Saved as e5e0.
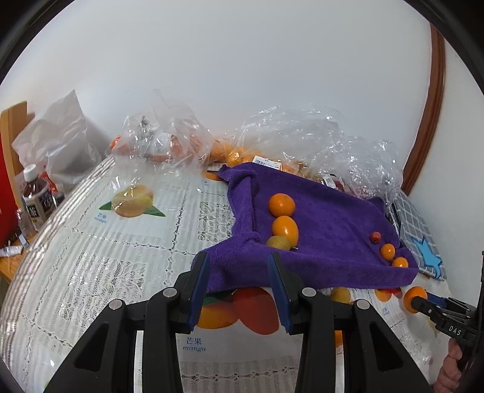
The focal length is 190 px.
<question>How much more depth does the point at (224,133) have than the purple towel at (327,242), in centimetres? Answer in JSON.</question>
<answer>{"value_cm": 16.5}</answer>
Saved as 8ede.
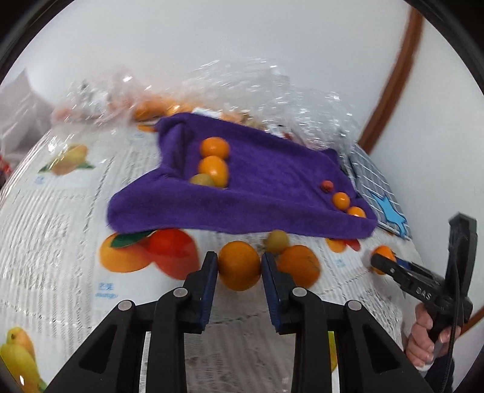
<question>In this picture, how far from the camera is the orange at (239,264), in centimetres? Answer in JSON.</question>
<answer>{"value_cm": 11.1}</answer>
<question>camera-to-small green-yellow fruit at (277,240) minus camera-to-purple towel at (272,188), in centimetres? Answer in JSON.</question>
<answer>{"value_cm": -8.9}</answer>
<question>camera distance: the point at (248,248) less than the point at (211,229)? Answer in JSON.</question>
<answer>{"value": true}</answer>
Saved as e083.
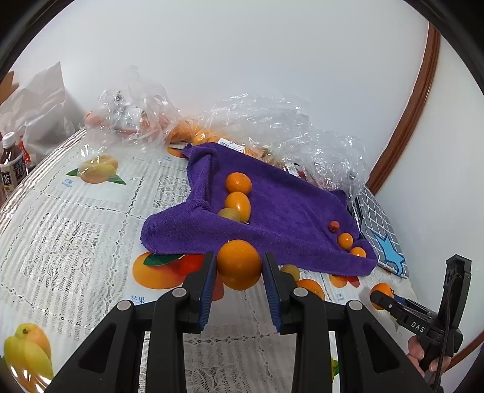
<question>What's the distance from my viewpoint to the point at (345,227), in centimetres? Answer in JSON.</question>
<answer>{"value_cm": 35.8}</answer>
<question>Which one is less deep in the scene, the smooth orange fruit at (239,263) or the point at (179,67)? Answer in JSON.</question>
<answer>{"value": "smooth orange fruit at (239,263)"}</answer>
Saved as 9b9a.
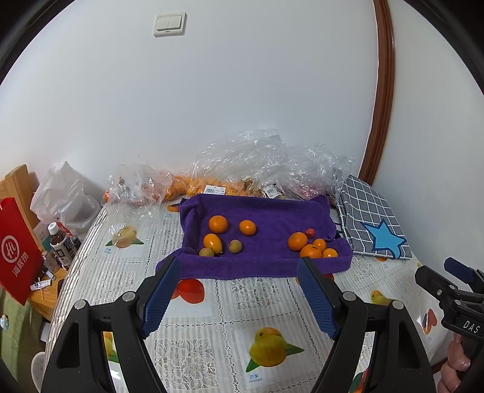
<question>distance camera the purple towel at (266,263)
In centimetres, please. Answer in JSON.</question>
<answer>{"value_cm": 29.8}</answer>
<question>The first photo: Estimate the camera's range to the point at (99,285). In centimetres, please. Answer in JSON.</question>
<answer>{"value_cm": 11.9}</answer>
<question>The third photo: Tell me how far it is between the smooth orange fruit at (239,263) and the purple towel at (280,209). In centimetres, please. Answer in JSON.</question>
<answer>{"value_cm": 21.9}</answer>
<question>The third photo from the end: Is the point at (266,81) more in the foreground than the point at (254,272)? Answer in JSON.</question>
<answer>{"value": false}</answer>
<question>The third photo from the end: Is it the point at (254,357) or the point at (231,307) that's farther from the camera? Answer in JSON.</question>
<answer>{"value": "point at (231,307)"}</answer>
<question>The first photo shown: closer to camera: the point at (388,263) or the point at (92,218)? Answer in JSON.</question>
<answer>{"value": "point at (92,218)"}</answer>
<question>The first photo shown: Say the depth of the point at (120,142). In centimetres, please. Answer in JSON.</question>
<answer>{"value_cm": 20.4}</answer>
